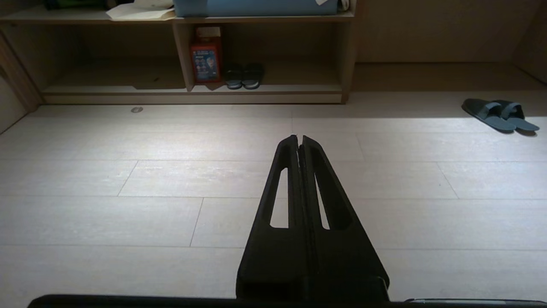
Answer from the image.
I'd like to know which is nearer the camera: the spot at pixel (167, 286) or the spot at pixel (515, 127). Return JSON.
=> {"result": "spot at pixel (167, 286)"}
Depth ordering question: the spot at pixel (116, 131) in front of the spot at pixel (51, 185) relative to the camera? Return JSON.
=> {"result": false}
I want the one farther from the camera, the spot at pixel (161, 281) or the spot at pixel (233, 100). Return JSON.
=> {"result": "spot at pixel (233, 100)"}
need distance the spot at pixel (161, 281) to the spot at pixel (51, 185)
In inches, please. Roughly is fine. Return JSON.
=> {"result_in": 26}
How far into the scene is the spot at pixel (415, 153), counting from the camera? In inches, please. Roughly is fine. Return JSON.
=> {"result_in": 45}
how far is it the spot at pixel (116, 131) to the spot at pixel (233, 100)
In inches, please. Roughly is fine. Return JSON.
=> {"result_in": 23}
